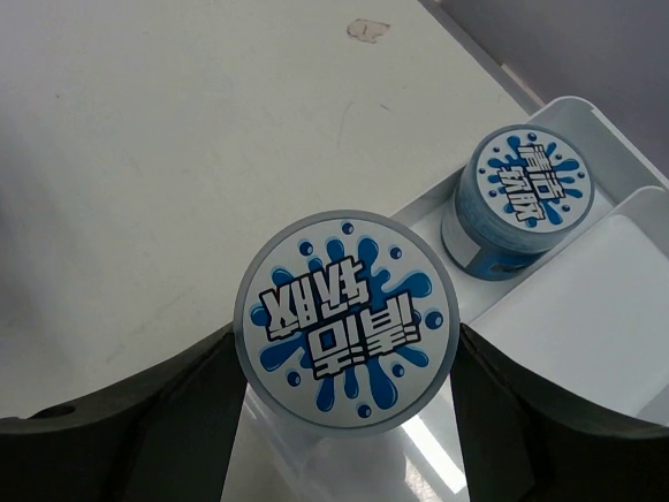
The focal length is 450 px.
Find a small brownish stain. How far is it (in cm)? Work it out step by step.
Location: (369, 29)
Edges: (347, 27), (385, 34)
Apparent span = √((385 - 347)² + (34 - 27)²) = 39 px
Real span ≈ 2.9 cm
Distance from the camera = focal length × real span / apparent span = 450 × 2.9 / 39 = 33.5 cm
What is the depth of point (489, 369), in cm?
10.3
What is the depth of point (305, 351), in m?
0.124
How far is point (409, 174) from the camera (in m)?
0.301
